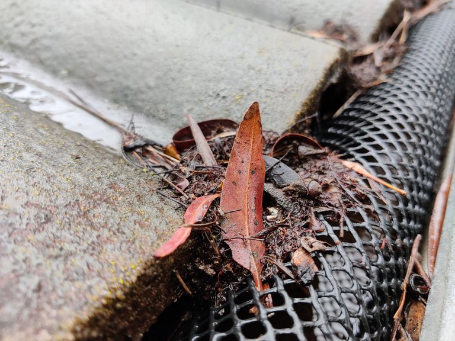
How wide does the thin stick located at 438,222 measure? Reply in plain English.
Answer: 0.007 metres, roughly.
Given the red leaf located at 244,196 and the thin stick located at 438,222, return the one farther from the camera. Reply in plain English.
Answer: The thin stick is more distant.
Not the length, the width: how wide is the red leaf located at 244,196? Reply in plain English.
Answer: Something like 0.017 metres.
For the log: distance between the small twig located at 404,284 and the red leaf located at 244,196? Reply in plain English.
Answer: About 0.086 metres.
